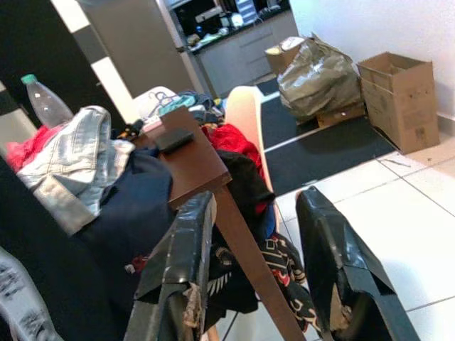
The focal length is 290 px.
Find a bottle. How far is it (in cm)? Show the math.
Pixel: (46, 104)
Opposite edges: (33, 109), (53, 92)
Apparent span = √((53 − 33)² + (109 − 92)²) = 26 px
Actual span ≈ 7.4 cm
Distance = focal length × actual span / apparent span = 290 × 7.4 / 26 = 82.5 cm
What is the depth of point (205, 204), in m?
0.09
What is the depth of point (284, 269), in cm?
57.8
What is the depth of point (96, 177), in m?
0.48
